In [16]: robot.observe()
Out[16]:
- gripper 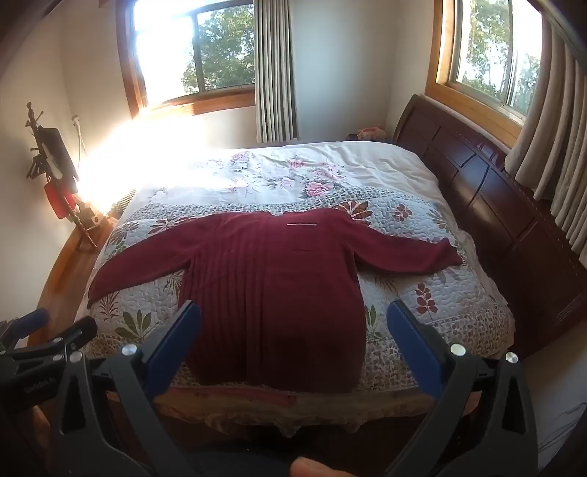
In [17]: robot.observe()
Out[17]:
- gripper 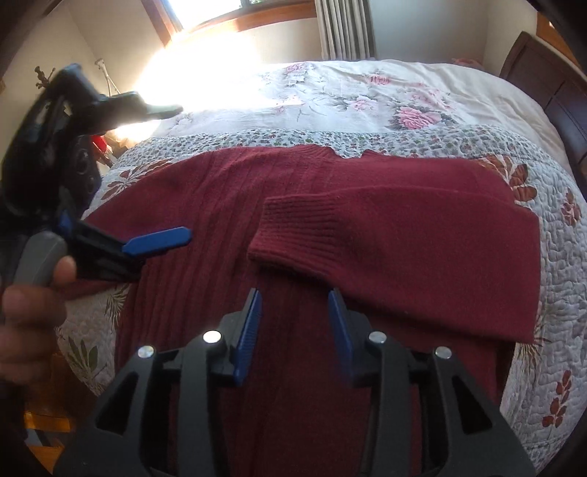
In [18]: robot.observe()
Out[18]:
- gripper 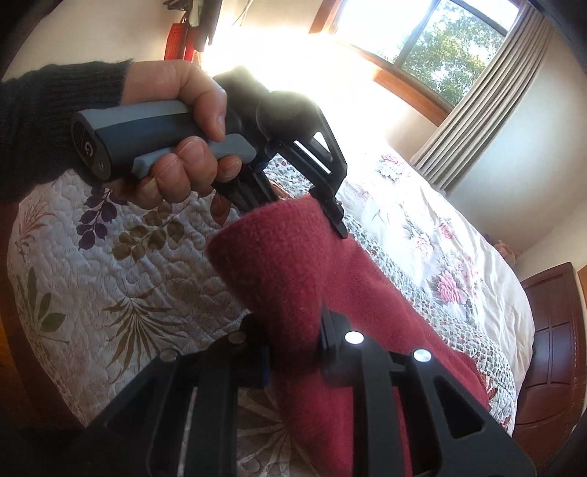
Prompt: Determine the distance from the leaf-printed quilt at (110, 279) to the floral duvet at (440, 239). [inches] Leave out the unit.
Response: 39.1

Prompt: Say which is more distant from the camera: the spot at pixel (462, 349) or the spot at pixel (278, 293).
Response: spot at pixel (462, 349)

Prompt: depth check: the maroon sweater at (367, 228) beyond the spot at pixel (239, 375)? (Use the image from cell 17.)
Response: Yes

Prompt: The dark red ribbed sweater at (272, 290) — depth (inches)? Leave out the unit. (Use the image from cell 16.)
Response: 19.8

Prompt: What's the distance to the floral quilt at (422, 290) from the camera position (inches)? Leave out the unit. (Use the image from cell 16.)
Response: 22.0

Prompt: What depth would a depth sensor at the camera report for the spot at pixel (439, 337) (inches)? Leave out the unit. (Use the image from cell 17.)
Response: 5.3

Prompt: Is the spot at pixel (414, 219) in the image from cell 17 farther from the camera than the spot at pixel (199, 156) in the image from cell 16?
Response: No

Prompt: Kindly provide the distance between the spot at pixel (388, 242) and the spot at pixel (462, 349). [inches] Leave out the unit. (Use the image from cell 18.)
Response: 15.9

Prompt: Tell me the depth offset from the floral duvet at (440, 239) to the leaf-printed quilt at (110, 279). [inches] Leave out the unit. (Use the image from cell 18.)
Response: -23.4

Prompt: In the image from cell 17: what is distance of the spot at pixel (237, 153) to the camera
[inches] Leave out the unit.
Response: 11.4

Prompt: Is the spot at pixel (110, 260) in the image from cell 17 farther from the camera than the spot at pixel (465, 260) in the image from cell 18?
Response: No

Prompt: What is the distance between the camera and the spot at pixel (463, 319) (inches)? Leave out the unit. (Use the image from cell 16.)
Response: 18.1

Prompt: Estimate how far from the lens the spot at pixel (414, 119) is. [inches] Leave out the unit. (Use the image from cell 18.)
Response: 54.2

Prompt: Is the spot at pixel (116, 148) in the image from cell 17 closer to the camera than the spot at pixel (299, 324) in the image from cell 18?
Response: No

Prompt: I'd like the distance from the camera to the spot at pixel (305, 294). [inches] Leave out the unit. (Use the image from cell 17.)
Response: 6.5

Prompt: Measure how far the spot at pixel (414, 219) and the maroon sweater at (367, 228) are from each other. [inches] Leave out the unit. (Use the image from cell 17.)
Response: 1.7

